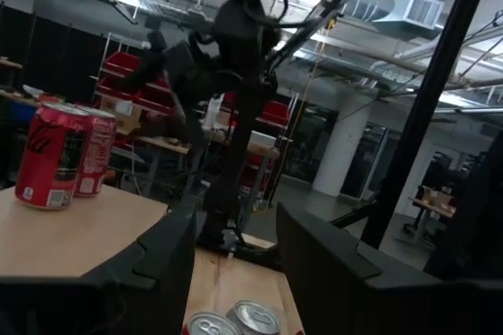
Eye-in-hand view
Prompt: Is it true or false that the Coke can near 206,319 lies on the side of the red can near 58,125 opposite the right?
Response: false

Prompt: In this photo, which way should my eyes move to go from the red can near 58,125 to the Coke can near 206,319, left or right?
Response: right

